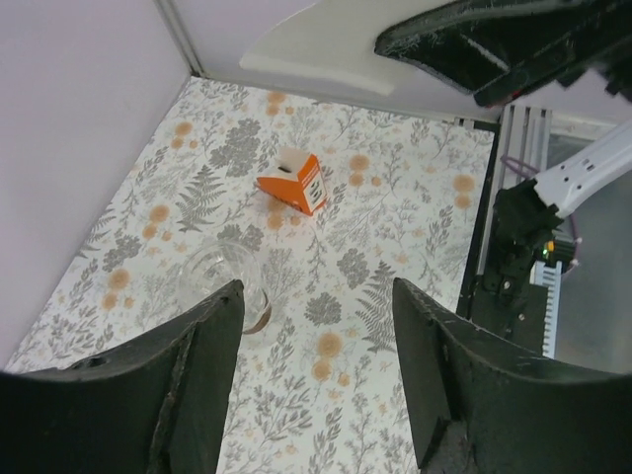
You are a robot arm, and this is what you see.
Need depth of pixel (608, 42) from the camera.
around 0.183 m

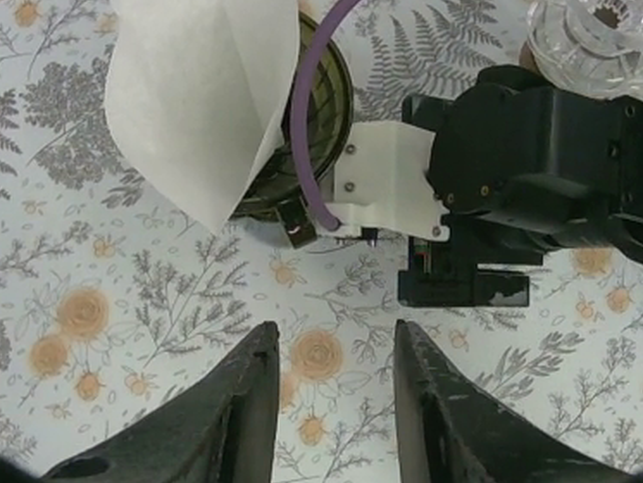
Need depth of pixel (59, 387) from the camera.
around 0.516 m

